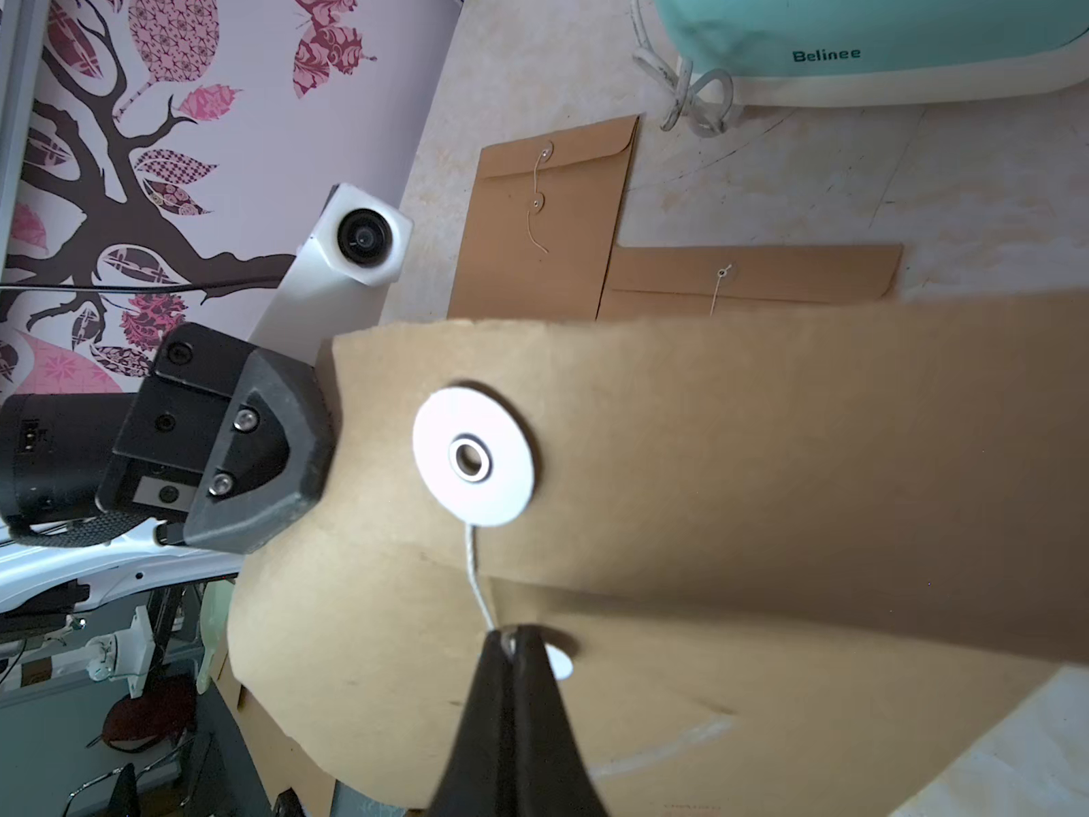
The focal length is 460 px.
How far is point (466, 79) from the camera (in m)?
0.686
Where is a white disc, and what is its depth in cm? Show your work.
Position in the image: (472, 452)
Edges: (422, 405), (524, 507)
Apparent size = sqrt((524 - 422)**2 + (507 - 405)**2) = 144 px
Real size ~ 2.6 cm
Depth = focal length * real size / apparent size = 460 * 2.6 / 144 = 8.3 cm
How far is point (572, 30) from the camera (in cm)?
56.5
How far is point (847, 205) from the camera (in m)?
0.357
